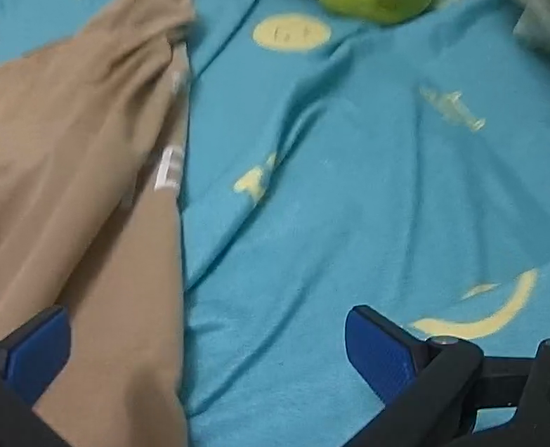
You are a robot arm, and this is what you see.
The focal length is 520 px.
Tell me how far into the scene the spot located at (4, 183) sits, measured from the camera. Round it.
about 0.29m
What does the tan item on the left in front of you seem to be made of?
It seems to be made of soft fabric.
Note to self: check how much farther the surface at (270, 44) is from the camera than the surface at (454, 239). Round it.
about 0.17m
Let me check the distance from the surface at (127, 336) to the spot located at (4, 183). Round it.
about 0.15m
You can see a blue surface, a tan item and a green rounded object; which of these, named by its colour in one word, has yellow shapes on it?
Blue
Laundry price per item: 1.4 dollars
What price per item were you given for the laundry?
The laundry price is 1.4 dollars per item.
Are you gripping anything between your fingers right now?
No, there is nothing held between my fingers.
